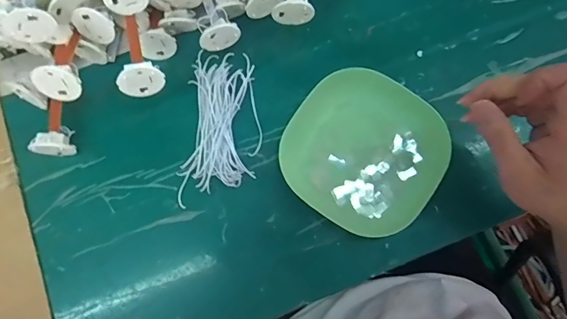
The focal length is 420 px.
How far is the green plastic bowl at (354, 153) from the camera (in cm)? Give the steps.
Edge pixels: (299, 105), (432, 196)
True size ≈ 15.1 cm
Apparent size = √((432 - 299)² + (196 - 105)²) = 161 px
Depth = focal length · true size / apparent size = 420 · 15.1 / 161 = 39.4 cm
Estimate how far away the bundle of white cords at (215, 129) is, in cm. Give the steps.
Edge pixels: (202, 49), (181, 208)
True size ≈ 15.6 cm
Apparent size = √((202 - 181)² + (208 - 49)²) = 160 px
Depth = focal length · true size / apparent size = 420 · 15.6 / 160 = 41.0 cm
